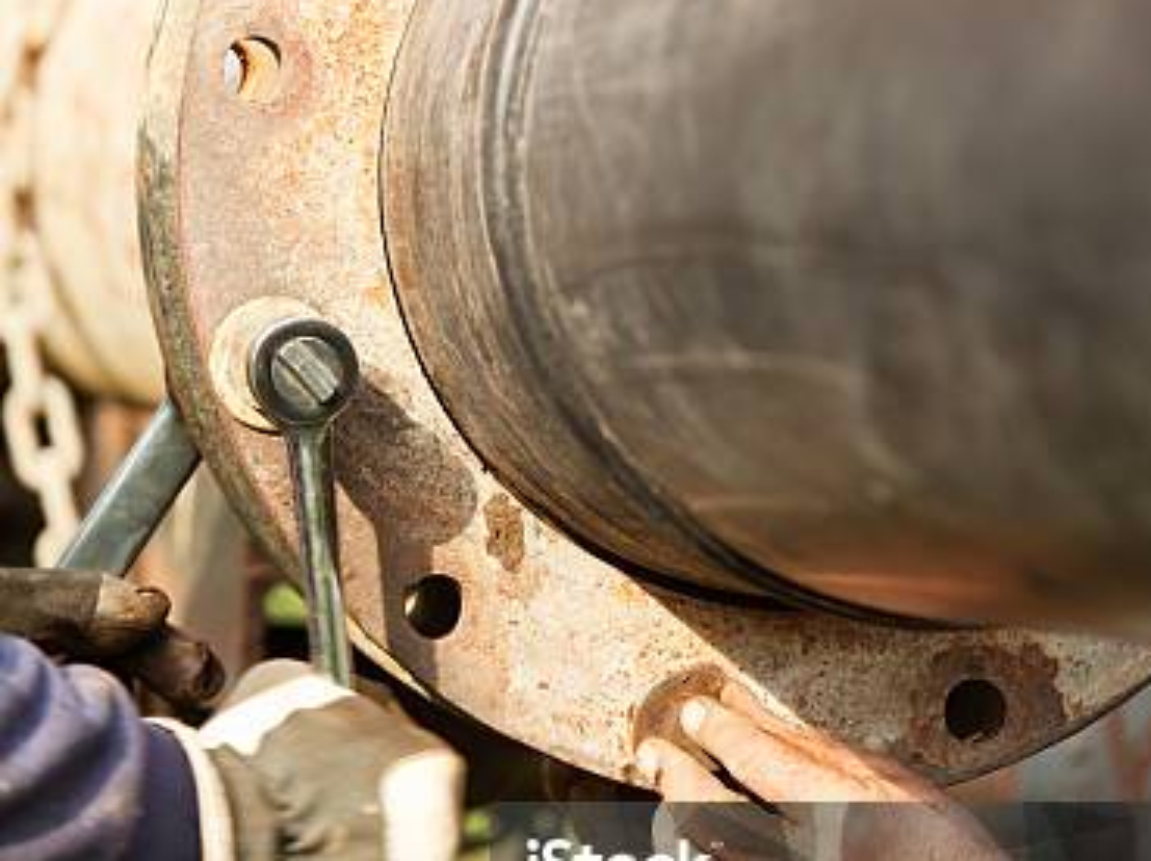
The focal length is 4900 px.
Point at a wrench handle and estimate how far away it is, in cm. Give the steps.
Location: (319, 550)
Endpoints: (307, 428), (338, 684)
Size in the image = sqrt((338 - 307)^2 + (684 - 428)^2) = 258 px
True size: about 8.5 cm
Distance = focal length * true size / size in the image = 4900 * 8.5 / 258 = 161.4 cm
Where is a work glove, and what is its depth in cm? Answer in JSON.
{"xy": [319, 850], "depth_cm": 155.6}
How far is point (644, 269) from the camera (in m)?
1.42
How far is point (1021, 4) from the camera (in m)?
1.27
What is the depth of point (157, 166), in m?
1.67
